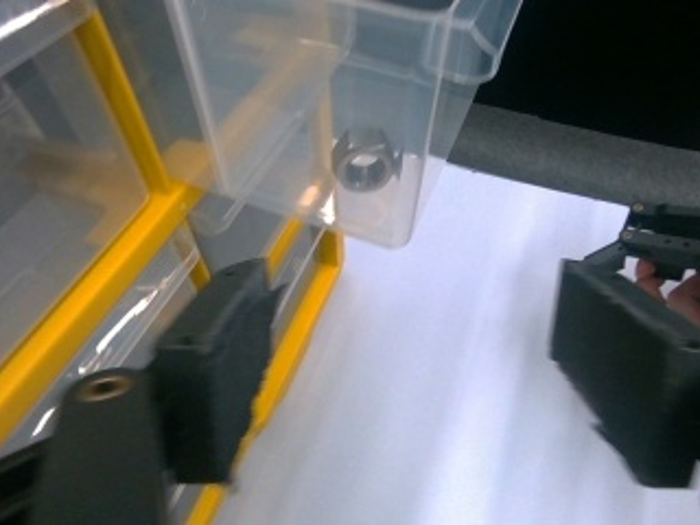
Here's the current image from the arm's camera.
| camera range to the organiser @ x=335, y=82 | 0.12 m |
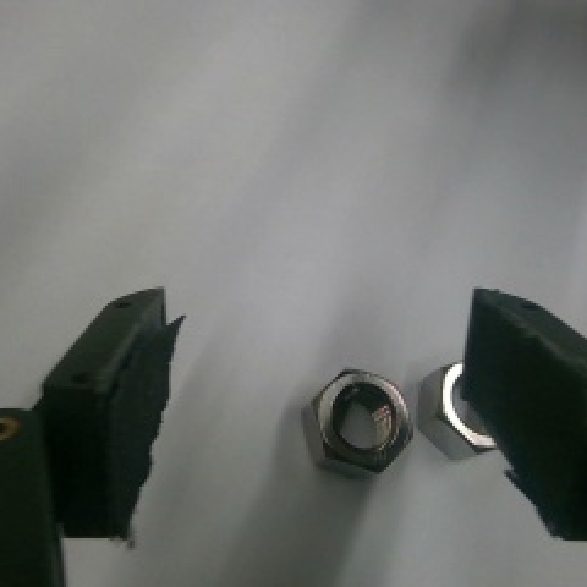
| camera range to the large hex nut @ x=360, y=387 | 0.12 m |
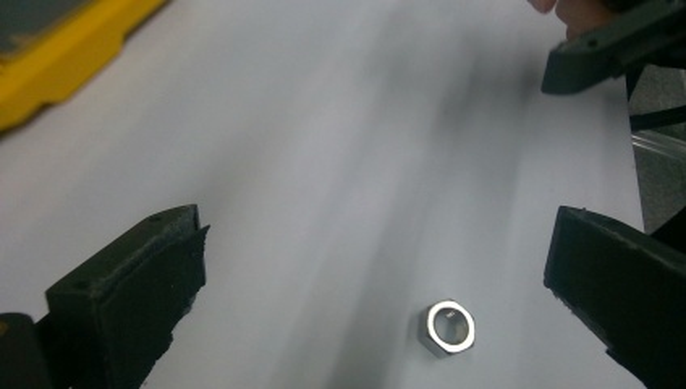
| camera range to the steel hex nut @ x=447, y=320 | 0.15 m |
